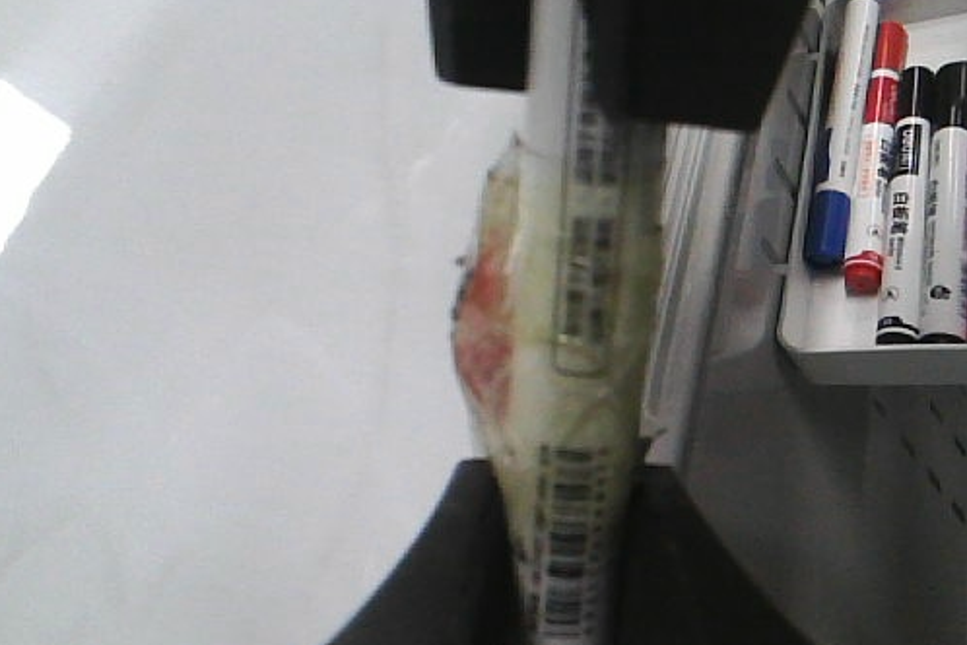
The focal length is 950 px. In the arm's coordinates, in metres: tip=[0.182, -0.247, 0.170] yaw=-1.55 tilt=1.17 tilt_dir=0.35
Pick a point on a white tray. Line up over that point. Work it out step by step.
White tray: at (905, 364)
Going straight down, the gripper lands at: (564, 534)
Offset right in the image ~ -0.001 m
Offset up in the image ~ 0.147 m
Image right, in the arm's axes = (cos(yaw), sin(yaw)) = (cos(-1.55), sin(-1.55)) = (0.021, -1.000)
Image up, in the arm's axes = (-sin(yaw), cos(yaw)) = (1.000, 0.021)
Move = offset right * image right + offset up * image up = -0.001 * (0.021, -1.000) + 0.147 * (1.000, 0.021) = (0.147, 0.004) m
Goal = tip + move = (0.182, -0.247) + (0.147, 0.004) = (0.329, -0.243) m
Distance to move = sqrt(0.147**2 + 0.004**2) = 0.147 m
Lined up before the move (within 0.02 m)? 0.147 >= 0.02, so no
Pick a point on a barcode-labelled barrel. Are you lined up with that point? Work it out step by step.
Barcode-labelled barrel: at (579, 420)
Going straight down, the gripper lands at: (564, 534)
Offset right in the image ~ 0.018 m
Offset up in the image ~ -0.002 m
Image right, in the arm's axes = (cos(yaw), sin(yaw)) = (cos(-1.55), sin(-1.55)) = (0.021, -1.000)
Image up, in the arm's axes = (-sin(yaw), cos(yaw)) = (1.000, 0.021)
Move = offset right * image right + offset up * image up = 0.018 * (0.021, -1.000) + (-0.002) * (1.000, 0.021) = (-0.002, -0.018) m
Goal = tip + move = (0.182, -0.247) + (-0.002, -0.018) = (0.180, -0.265) m
Distance to move = sqrt((-0.002)**2 + (-0.018)**2) = 0.018 m
Lined up (within 0.02 m)? 0.018 < 0.02, so yes
